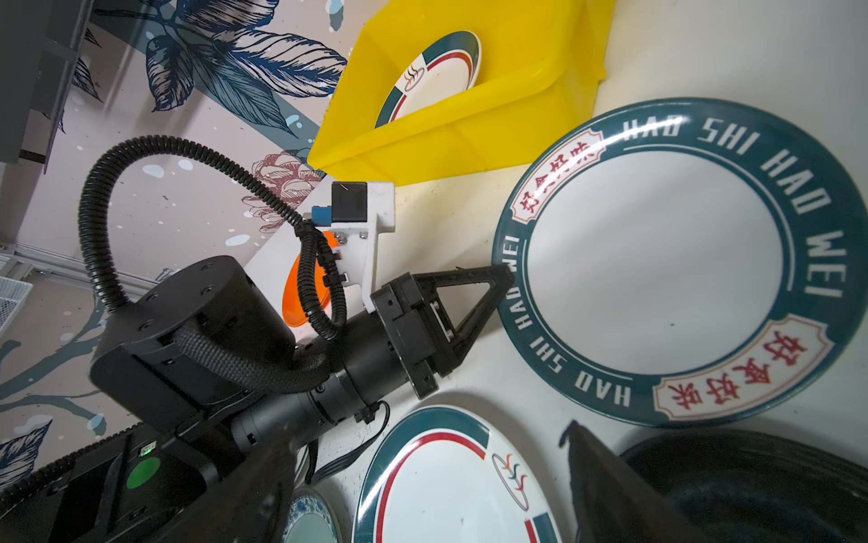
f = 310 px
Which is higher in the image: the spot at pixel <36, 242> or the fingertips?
In the image, the spot at pixel <36, 242> appears higher than the fingertips.

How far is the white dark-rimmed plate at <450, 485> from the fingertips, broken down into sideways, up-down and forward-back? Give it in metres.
0.013 m right, 0.158 m down and 0.079 m forward.

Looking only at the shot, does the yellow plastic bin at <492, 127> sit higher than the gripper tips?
Yes.

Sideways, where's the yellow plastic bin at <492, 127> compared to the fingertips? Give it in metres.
I'd say 0.051 m right.

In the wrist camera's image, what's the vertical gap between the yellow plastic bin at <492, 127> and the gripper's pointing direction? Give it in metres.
Around 0.072 m up, I think.

